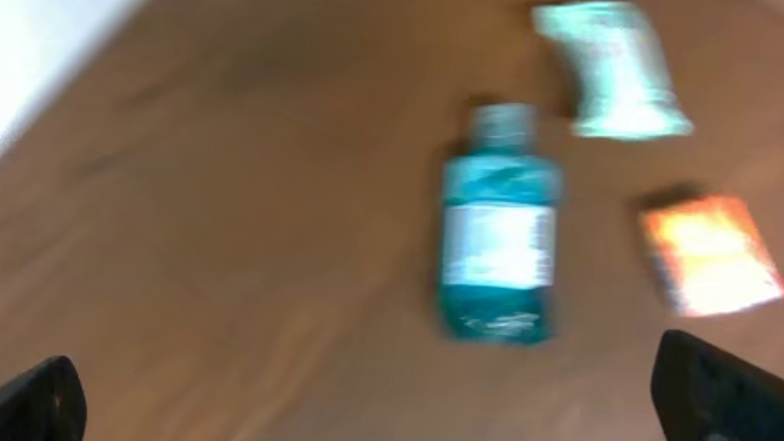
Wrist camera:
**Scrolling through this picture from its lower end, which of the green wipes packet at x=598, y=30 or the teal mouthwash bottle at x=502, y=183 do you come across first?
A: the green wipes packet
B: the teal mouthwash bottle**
B

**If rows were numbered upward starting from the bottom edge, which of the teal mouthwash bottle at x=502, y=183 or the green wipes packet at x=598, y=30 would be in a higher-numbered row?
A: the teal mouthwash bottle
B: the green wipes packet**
B

